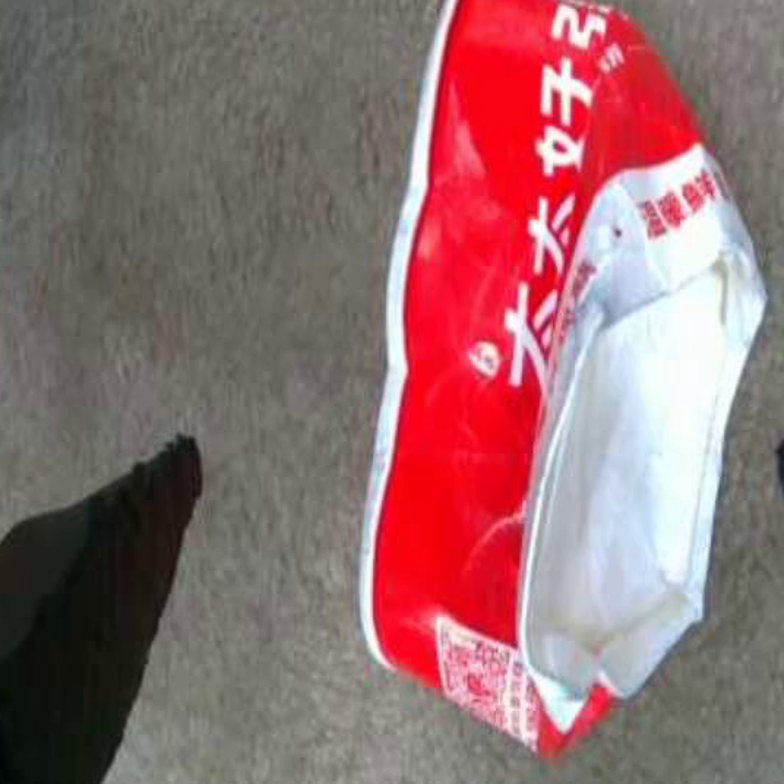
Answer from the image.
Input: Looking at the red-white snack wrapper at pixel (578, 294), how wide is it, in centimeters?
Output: Roughly 10.0 cm.
